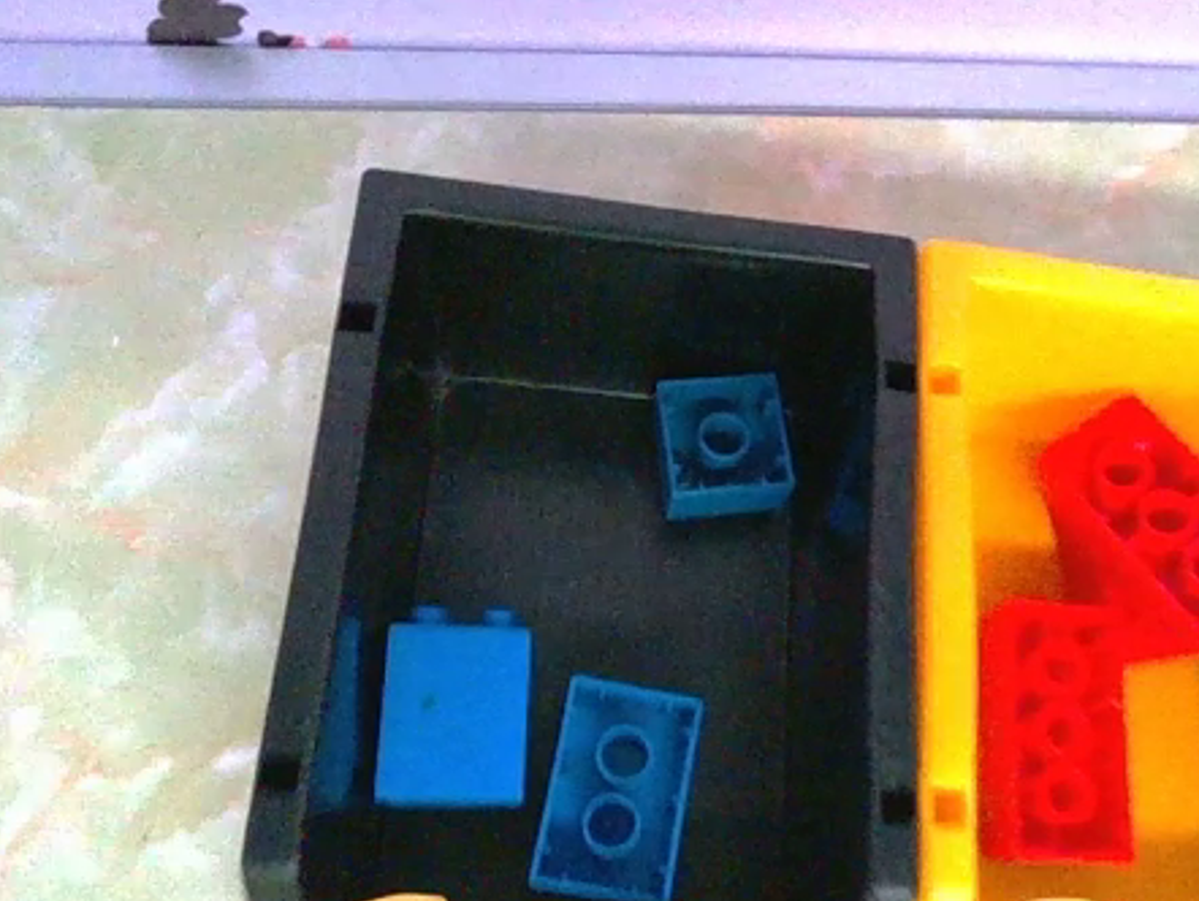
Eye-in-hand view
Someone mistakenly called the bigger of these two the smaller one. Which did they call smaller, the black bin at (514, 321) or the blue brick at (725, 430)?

the black bin

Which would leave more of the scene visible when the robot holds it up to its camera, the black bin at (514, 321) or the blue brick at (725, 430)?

the blue brick

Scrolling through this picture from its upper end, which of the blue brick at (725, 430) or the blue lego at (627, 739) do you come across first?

the blue brick

